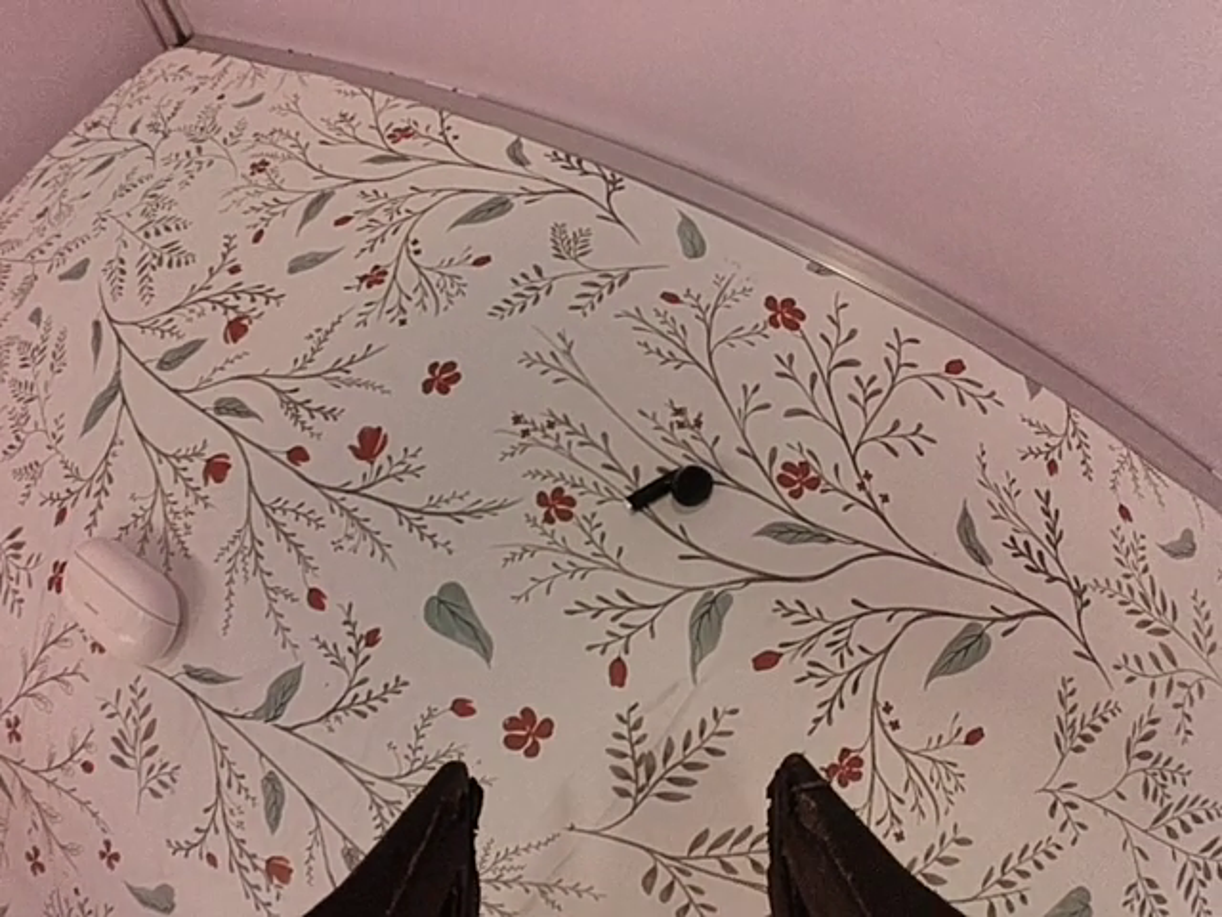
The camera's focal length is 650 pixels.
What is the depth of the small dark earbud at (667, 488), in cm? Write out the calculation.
True size ≈ 2.8 cm
Opposite edges: (634, 491), (712, 485)
Apparent size = √((712 - 634)² + (491 - 485)²) = 78 px
Depth = focal length · true size / apparent size = 650 · 2.8 / 78 = 23.3 cm
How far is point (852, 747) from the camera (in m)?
0.195
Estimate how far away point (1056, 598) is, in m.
0.211
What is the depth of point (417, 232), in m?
0.293
